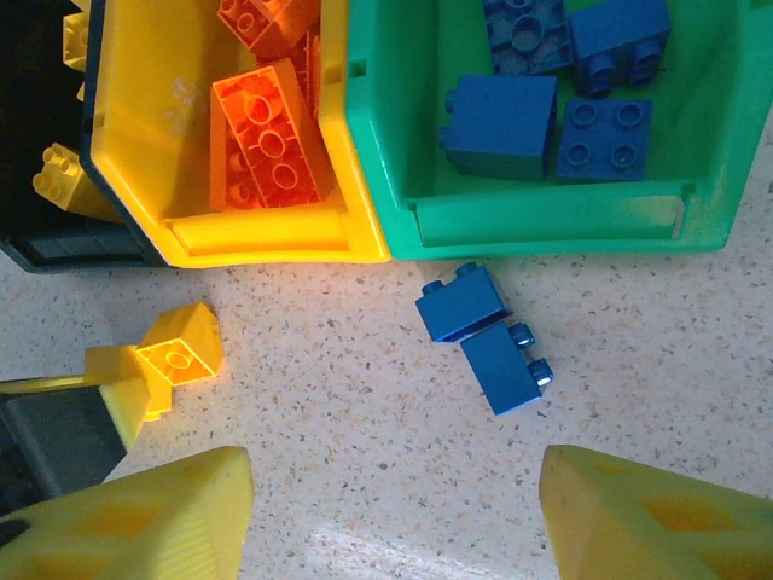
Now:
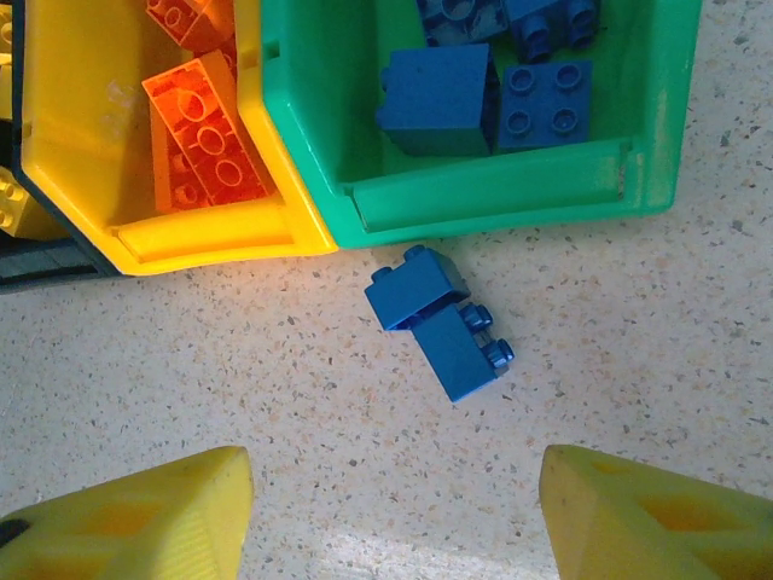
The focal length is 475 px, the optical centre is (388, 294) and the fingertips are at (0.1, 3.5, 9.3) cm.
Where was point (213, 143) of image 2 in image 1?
[272, 146]
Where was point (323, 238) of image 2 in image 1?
[378, 248]
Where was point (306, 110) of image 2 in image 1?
[383, 127]
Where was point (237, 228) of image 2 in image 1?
[293, 232]
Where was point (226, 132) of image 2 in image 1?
[288, 137]
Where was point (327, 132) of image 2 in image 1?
[397, 148]
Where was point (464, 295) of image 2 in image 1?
[508, 313]
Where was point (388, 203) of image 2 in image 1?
[449, 221]
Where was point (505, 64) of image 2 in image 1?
[567, 97]
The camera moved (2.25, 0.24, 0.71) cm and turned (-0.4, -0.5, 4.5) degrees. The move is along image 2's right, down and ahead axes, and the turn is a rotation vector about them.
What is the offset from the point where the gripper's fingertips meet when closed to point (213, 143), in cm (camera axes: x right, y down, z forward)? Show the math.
Match in image 1: (272, 146)
Lens distortion: small
Without the rotation = (272, 146) rotated by (0.4, 0.5, -4.5) degrees = (265, 152)
Shift in x = 265 - 213 = 52 px
Pixels from centre = 265 - 388 = -123 px
Depth = (focal length · move right - pixels from centre · move ahead) / shift = (475 · 2.25 - (-123) · 0.71) / 52 = (1068.75 - (-87.33)) / 52 = 1156.08 / 52 = 22.2 cm
Right of the camera = (x - centre x) · depth / focal length = (213 - 388) · 22.2 / 475 = -8.2 cm
Down from the camera = (y - centre y) · depth / focal length = (143 - 294) · 22.2 / 475 = -7.1 cm
Offset = (right, down, depth) - fingertips = (-8.2, -7.1, 22.2) - (0.1, 3.5, 9.3) = (-8.3, -10.6, 12.9) cm
Would the fingertips close on that exact spot? no
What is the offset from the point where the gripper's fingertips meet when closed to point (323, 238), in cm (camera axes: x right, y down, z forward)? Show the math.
Match in image 1: (378, 248)
Lens distortion: small
Without the rotation = (378, 248) rotated by (0.4, 0.5, -4.5) degrees = (378, 245)
Shift in x = 378 - 323 = 55 px
Pixels from centre = 378 - 388 = -10 px
Depth = (focal length · move right - pixels from centre · move ahead) / shift = (475 · 2.25 - (-10) · 0.71) / 55 = (1068.75 - (-7.1)) / 55 = 1075.85 / 55 = 19.6 cm
Right of the camera = (x - centre x) · depth / focal length = (323 - 388) · 19.6 / 475 = -2.7 cm
Down from the camera = (y - centre y) · depth / focal length = (238 - 294) · 19.6 / 475 = -2.3 cm
Offset = (right, down, depth) - fingertips = (-2.7, -2.3, 19.6) - (0.1, 3.5, 9.3) = (-2.8, -5.8, 10.3) cm
Would the fingertips close on that exact spot? no
